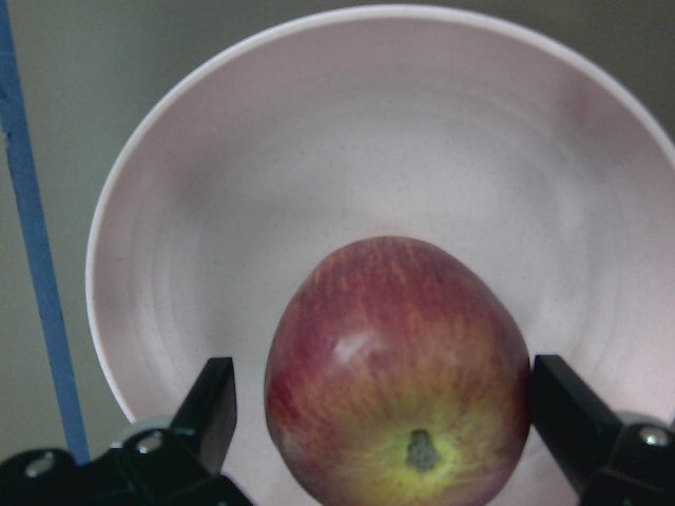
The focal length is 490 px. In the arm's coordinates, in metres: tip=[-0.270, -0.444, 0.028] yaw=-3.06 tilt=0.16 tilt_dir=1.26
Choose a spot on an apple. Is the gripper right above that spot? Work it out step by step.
Apple: at (397, 374)
Going straight down, the gripper lands at: (381, 370)
Gap right in the image ≈ 0.004 m
Gap up in the image ≈ 0.028 m
Image right, in the arm's axes = (cos(yaw), sin(yaw)) = (cos(-3.06), sin(-3.06)) = (-0.997, -0.082)
Image up, in the arm's axes = (-sin(yaw), cos(yaw)) = (0.082, -0.997)
Move = gap right × image right + gap up × image up = 0.004 × (-0.997, -0.082) + 0.028 × (0.082, -0.997) = (-0.002, -0.028) m
New position = tip + move = (-0.270, -0.444) + (-0.002, -0.028) = (-0.272, -0.472) m
Length of the move = √((-0.002)² + (-0.028)²) = 0.028 m
Lined up (within 0.02 m)? 0.028 ≥ 0.02, so no
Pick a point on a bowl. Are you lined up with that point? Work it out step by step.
Bowl: at (450, 129)
Going straight down, the gripper lands at: (381, 370)
Gap right in the image ≈ 0.021 m
Gap up in the image ≈ 0.074 m
Image right, in the arm's axes = (cos(yaw), sin(yaw)) = (cos(-3.06), sin(-3.06)) = (-0.997, -0.082)
Image up, in the arm's axes = (-sin(yaw), cos(yaw)) = (0.082, -0.997)
Move = gap right × image right + gap up × image up = 0.021 × (-0.997, -0.082) + 0.074 × (0.082, -0.997) = (-0.015, -0.075) m
New position = tip + move = (-0.270, -0.444) + (-0.015, -0.075) = (-0.285, -0.519) m
Length of the move = √((-0.015)² + (-0.075)²) = 0.076 m
Lined up (within 0.02 m)? 0.076 ≥ 0.02, so no
